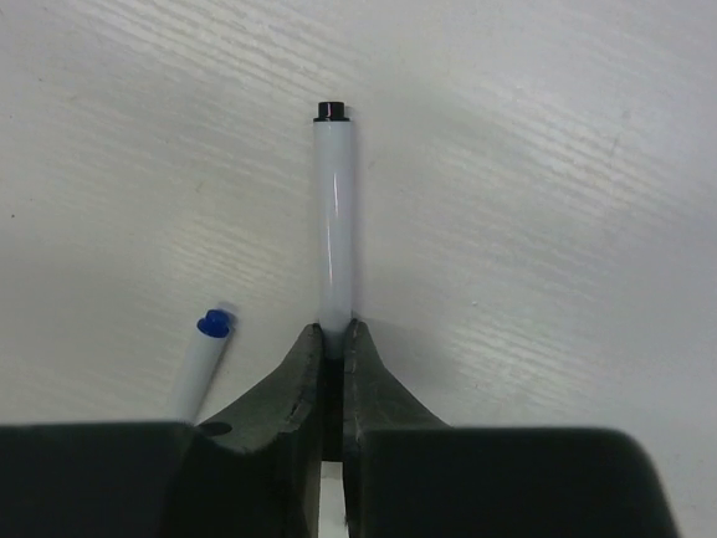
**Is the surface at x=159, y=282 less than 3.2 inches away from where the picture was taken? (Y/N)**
N

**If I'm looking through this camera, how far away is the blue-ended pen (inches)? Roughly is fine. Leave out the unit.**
6

